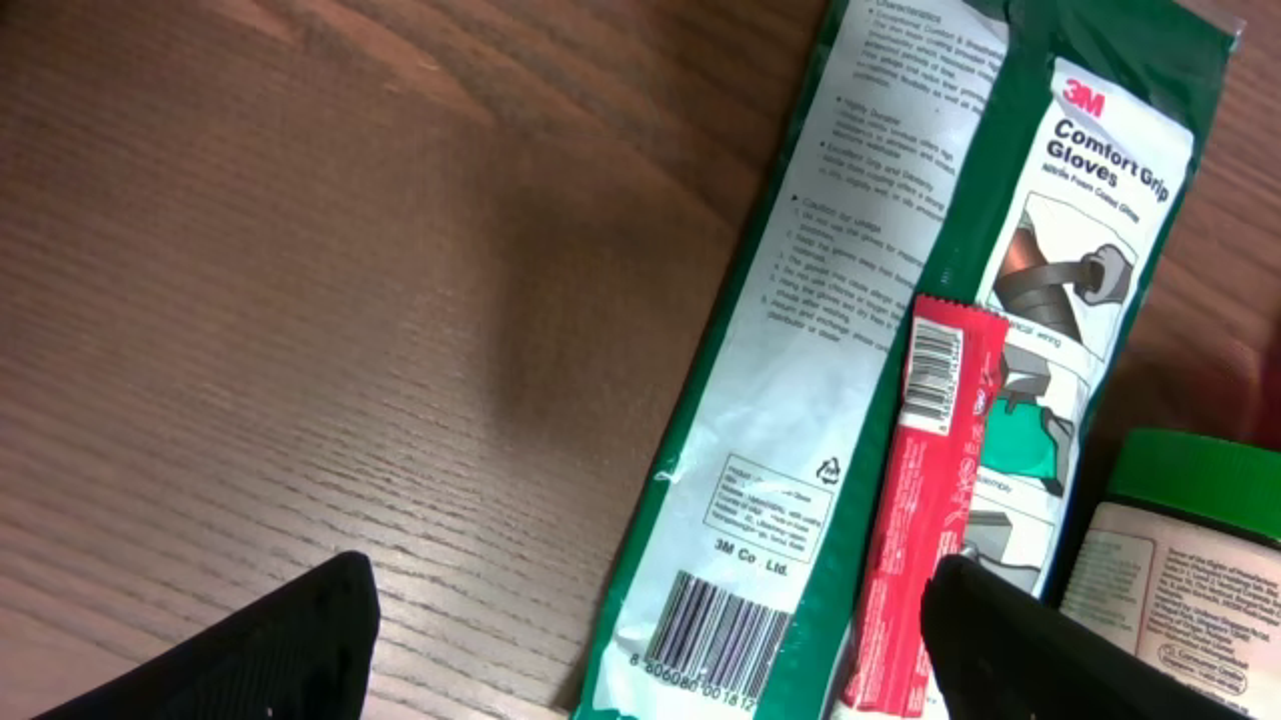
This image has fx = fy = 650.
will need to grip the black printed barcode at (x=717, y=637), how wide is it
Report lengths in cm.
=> 3.6 centimetres.
